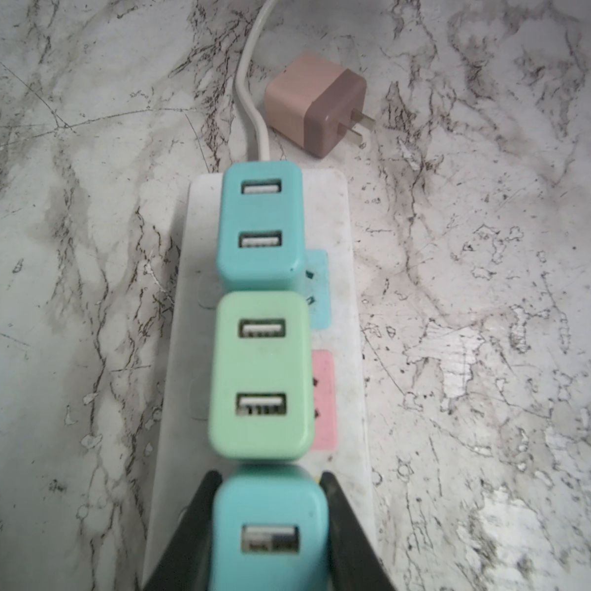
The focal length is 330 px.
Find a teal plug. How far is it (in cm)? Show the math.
Pixel: (270, 503)
Edge pixels: (213, 527), (328, 527)
Size in the image = 328 - 213 = 115 px
Actual size ≈ 2.4 cm
Distance from the camera = focal length * actual size / size in the image = 330 * 2.4 / 115 = 6.9 cm
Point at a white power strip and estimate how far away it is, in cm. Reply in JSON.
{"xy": [333, 339], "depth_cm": 12.3}
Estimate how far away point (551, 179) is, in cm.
17.5
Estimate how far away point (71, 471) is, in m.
0.142
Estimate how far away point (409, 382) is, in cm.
14.4
